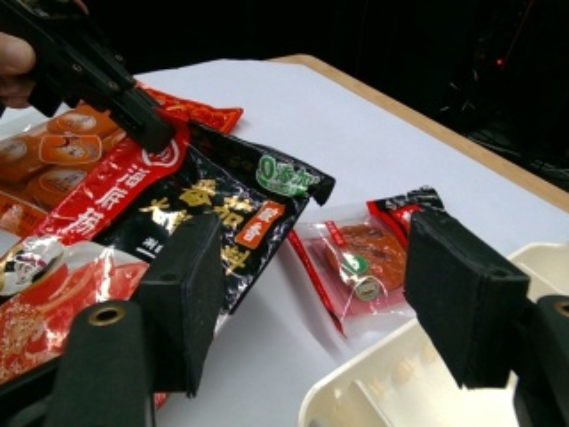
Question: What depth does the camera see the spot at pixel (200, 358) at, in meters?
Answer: 0.076 m

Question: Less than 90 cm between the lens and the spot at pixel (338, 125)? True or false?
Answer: true

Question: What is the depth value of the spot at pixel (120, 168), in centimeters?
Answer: 25.3 cm

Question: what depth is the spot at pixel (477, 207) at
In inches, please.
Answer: 14.7 in

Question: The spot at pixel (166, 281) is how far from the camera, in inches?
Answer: 2.7 in

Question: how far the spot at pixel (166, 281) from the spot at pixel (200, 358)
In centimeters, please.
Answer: 1.9 cm

